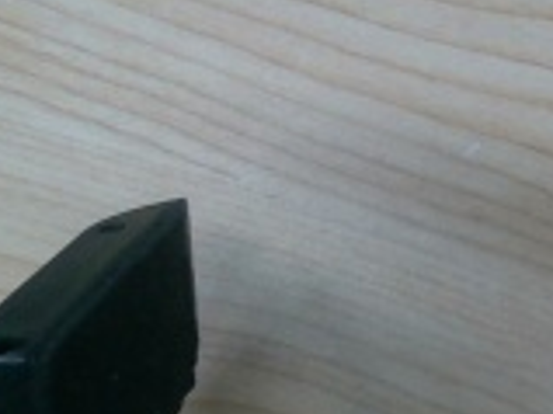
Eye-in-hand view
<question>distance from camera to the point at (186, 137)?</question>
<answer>0.131 meters.</answer>
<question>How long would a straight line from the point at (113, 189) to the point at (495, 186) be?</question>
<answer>0.062 meters.</answer>
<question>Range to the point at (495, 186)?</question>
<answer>0.114 meters.</answer>
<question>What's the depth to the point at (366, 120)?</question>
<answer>0.125 meters.</answer>
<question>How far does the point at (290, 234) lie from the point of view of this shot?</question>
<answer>0.118 meters.</answer>
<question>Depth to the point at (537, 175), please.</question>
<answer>0.113 meters.</answer>
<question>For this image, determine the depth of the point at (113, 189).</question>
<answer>0.129 meters.</answer>
